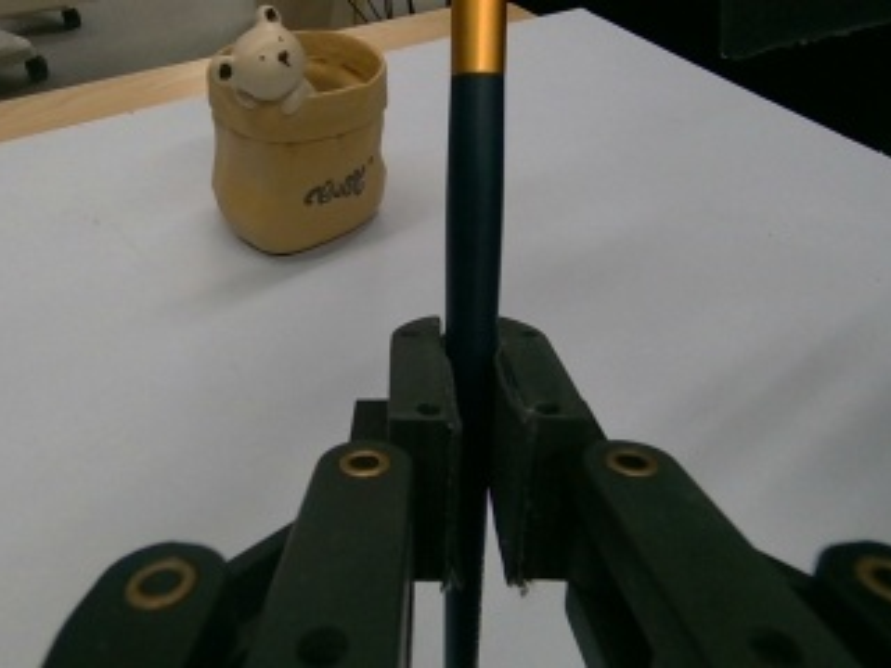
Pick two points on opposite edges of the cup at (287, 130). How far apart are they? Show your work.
Real size ≈ 7.3 cm
Endpoints: (215, 130), (382, 130)
Apparent size = 382 - 215 = 167 px
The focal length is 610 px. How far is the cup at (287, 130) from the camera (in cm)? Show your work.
Distance = focal length · real size / apparent size = 610 · 7.3 / 167 = 26.7 cm
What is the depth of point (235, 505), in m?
0.203
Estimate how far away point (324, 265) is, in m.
0.288
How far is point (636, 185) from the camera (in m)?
0.350
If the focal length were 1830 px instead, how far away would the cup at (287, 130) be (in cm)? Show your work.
Distance = focal length · real size / apparent size = 1830 · 7.3 / 167 = 80.0 cm
